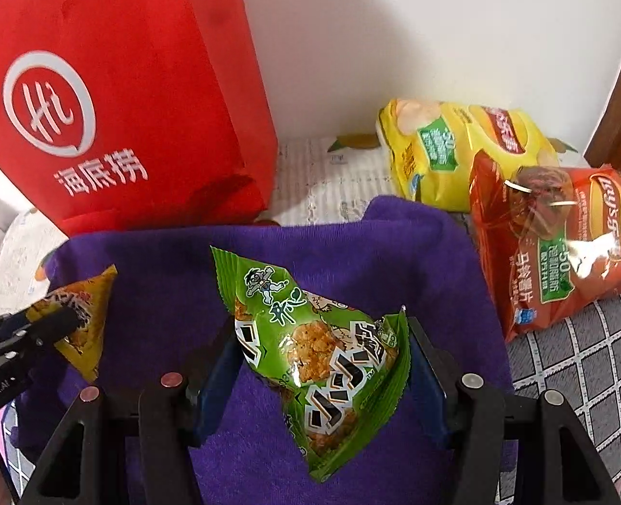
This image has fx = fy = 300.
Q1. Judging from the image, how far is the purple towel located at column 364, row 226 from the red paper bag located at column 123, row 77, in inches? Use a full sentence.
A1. The distance from the purple towel located at column 364, row 226 to the red paper bag located at column 123, row 77 is 6.4 inches.

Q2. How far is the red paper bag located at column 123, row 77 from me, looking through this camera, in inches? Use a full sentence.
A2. From where the picture was taken, the red paper bag located at column 123, row 77 is about 4.3 inches away.

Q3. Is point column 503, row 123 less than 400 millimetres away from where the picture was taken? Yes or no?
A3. Yes.

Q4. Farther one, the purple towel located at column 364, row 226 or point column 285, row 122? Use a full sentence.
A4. As for the purple towel located at column 364, row 226 and point column 285, row 122, the farther away is point column 285, row 122.

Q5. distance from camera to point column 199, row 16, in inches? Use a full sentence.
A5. Along the camera's viewing axis, point column 199, row 16 is 3.8 inches out.

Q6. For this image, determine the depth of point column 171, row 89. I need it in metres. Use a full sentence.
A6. The camera is separated from point column 171, row 89 by 0.122 metres.

